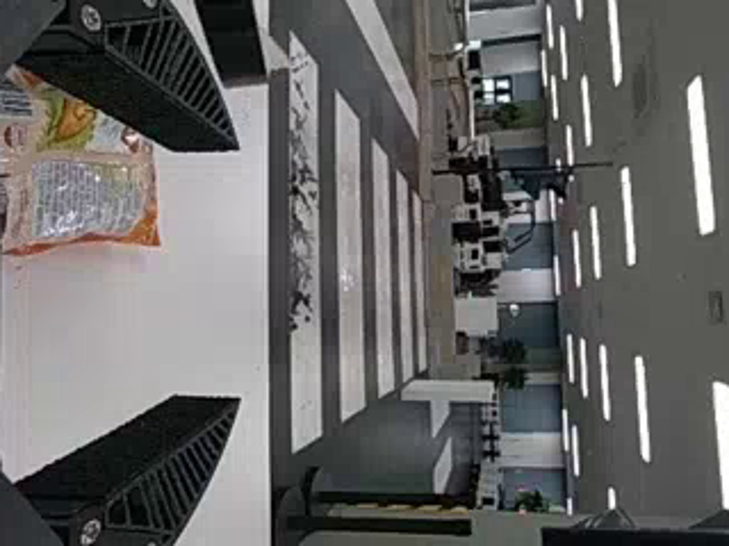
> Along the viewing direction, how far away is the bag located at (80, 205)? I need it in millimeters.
The depth is 431 mm.
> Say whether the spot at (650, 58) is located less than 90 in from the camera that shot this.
no
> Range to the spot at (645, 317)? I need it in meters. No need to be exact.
Looks like 5.46 m.
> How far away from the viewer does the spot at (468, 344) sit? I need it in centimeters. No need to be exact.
That's 967 cm.
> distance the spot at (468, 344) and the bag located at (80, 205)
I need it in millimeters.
Estimated: 9637 mm.
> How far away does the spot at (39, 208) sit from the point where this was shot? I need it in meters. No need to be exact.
It's roughly 0.40 m from the lens.
